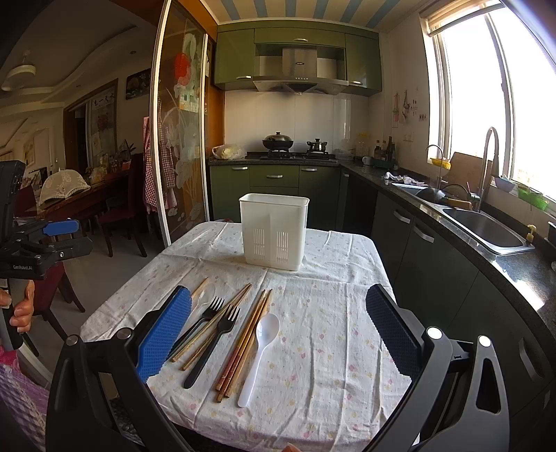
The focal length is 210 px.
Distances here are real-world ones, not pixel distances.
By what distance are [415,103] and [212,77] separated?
1.978 meters

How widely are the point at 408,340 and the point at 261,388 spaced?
0.243 metres

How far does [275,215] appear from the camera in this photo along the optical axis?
0.437 m

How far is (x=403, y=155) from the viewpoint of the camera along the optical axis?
1.622 metres

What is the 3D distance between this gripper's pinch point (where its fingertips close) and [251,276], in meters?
0.344

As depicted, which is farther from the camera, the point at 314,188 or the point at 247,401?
the point at 314,188

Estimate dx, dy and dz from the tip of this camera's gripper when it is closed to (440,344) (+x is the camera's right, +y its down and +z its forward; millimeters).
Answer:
(61, 7, -75)

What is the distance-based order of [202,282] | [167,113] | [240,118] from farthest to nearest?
[240,118]
[167,113]
[202,282]

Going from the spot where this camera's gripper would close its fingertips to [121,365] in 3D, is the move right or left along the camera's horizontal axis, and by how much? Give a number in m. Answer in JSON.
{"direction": "left", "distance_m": 0.054}

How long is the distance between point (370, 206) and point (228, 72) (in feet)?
6.152

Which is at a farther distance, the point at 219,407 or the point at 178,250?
the point at 178,250

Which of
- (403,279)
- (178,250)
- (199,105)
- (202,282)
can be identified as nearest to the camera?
(202,282)

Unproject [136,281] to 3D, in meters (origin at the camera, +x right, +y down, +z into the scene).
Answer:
(-0.329, 0.121, 0.416)

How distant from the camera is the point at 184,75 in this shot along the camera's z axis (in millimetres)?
1228

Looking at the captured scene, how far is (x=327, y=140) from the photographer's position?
2.330 meters

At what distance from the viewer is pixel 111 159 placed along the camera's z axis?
2.027 m

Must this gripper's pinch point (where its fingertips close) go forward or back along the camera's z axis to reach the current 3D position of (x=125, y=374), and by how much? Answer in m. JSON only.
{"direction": "back", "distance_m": 0.085}

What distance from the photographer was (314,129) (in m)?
2.286

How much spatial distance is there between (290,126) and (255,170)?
0.803 m

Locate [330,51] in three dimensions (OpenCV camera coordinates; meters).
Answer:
(0.588, -1.927, 1.672)

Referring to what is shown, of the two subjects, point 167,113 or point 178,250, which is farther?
point 167,113

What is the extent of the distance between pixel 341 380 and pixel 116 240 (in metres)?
2.748

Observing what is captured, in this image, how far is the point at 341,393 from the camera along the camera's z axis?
21.5cm

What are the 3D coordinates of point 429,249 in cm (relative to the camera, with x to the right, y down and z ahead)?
(53.9, 7.0, 61.5)

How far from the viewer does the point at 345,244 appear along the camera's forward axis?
1.967 ft

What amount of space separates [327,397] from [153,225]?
2.530 meters

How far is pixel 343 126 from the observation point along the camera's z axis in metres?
2.250
